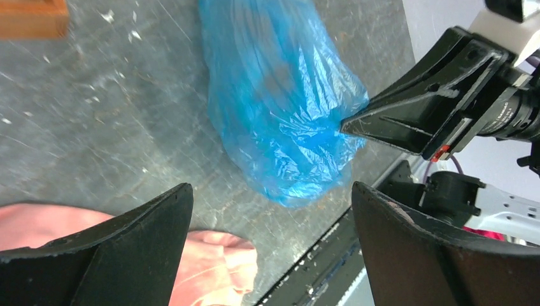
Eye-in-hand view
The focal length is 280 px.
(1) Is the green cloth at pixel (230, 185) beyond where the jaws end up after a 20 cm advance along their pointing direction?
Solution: No green cloth in this image
